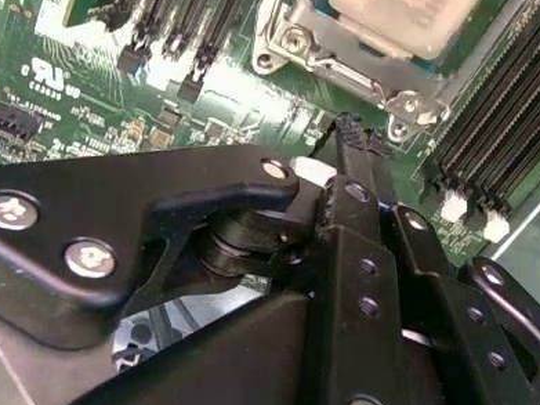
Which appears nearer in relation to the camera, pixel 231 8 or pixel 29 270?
pixel 29 270

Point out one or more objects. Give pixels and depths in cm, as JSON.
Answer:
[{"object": "silvery cpu cover", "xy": [300, 13], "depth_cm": 17.5}]

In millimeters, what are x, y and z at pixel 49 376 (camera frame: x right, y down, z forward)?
(-26, 20, 67)

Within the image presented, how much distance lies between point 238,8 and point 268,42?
0.01 meters

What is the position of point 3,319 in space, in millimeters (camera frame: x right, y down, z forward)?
(-32, 14, 70)

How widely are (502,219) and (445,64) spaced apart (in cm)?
6.3

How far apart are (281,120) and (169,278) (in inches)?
4.32

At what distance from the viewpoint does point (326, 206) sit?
0.12 metres

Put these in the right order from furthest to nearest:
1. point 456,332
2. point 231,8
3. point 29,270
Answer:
1. point 231,8
2. point 456,332
3. point 29,270

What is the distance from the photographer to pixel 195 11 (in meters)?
0.18

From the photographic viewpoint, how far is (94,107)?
0.663 feet

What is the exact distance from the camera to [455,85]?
0.619 ft

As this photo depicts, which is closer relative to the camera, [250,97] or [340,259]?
[340,259]

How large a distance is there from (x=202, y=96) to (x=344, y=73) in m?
0.05

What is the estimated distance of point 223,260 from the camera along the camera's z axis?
0.11 meters

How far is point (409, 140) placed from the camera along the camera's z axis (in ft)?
0.67

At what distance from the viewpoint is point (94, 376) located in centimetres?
6.9

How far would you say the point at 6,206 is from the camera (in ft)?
0.24
